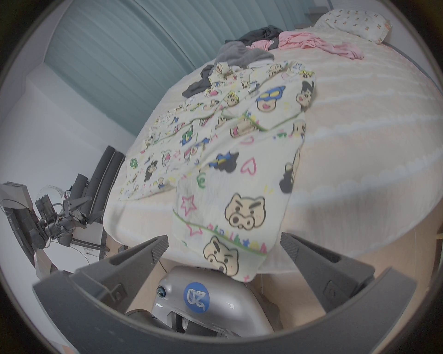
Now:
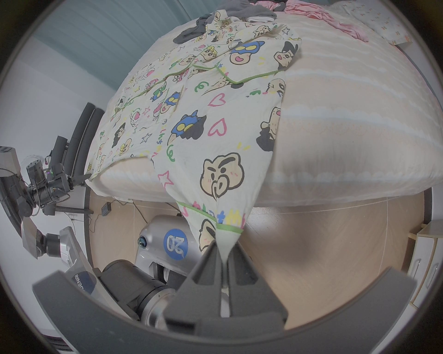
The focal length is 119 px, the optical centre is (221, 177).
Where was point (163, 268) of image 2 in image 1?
[182, 318]
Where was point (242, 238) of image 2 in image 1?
[266, 286]
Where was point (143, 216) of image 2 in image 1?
[161, 259]
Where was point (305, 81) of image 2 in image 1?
[324, 141]
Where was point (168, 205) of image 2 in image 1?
hidden
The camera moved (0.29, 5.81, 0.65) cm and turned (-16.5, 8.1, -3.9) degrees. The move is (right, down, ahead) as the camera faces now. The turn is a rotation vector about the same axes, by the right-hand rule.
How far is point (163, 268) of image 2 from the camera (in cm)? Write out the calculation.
In image 1: (182, 318)
Lens distortion: too large to triangulate
Depth by eye ~ 36.8 cm
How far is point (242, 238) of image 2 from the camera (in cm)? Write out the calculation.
In image 1: (266, 286)
Lens distortion: too large to triangulate
Depth by eye ~ 48.9 cm
